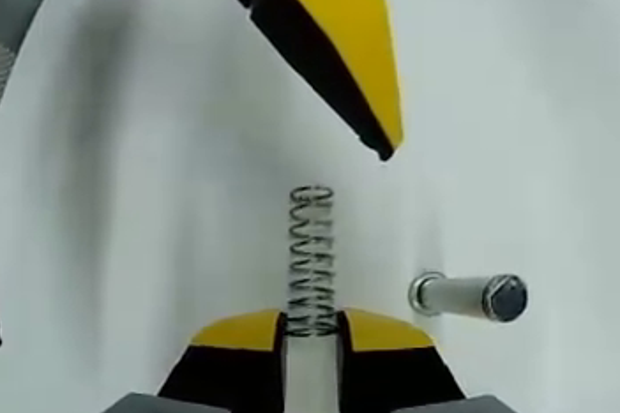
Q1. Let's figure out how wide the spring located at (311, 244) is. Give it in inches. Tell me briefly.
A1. The width of the spring located at (311, 244) is 0.6 in.

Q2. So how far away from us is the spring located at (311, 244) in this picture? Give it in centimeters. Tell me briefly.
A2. From the lens, the spring located at (311, 244) is about 12.7 cm away.

